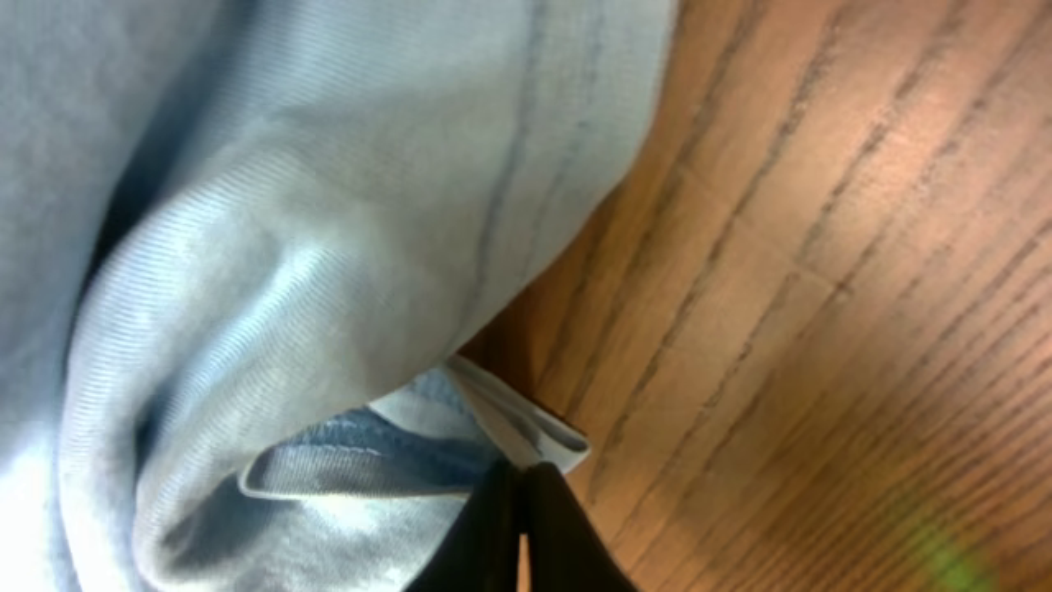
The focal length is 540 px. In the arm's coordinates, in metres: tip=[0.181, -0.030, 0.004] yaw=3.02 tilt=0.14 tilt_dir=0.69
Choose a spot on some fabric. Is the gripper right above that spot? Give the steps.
Fabric: pixel (304, 171)
Where the gripper would land: (525, 450)
Error right in the image ~ -0.026 m
Error up in the image ~ 0.057 m
Image right, in the arm's axes = (cos(yaw), sin(yaw)) = (cos(3.02), sin(3.02)) = (-0.993, 0.121)
Image up, in the arm's axes = (-sin(yaw), cos(yaw)) = (-0.121, -0.993)
Move = error right * image right + error up * image up = -0.026 * (-0.993, 0.121) + 0.057 * (-0.121, -0.993) = (0.019, -0.060) m
Target = tip + move = (0.181, -0.030) + (0.019, -0.060) = (0.200, -0.090) m
Length of the move = sqrt(0.019**2 + (-0.060)**2) = 0.063 m
Lined up (within 0.02 m)? 0.063 >= 0.02, so no
